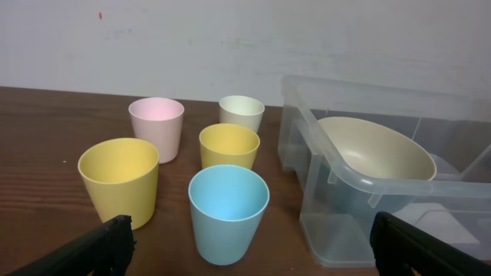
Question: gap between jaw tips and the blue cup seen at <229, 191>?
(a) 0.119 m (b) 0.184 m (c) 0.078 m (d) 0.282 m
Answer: b

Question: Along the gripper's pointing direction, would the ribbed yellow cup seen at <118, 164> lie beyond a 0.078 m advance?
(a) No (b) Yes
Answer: b

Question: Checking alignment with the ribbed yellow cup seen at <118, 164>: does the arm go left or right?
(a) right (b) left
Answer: b

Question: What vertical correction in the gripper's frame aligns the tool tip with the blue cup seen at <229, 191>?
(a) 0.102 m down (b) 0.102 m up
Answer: a

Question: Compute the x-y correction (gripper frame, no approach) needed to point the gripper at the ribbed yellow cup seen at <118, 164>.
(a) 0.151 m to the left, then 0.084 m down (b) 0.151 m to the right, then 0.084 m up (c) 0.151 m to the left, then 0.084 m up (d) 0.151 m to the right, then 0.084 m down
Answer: a

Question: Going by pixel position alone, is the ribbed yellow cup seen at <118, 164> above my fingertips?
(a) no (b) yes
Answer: b

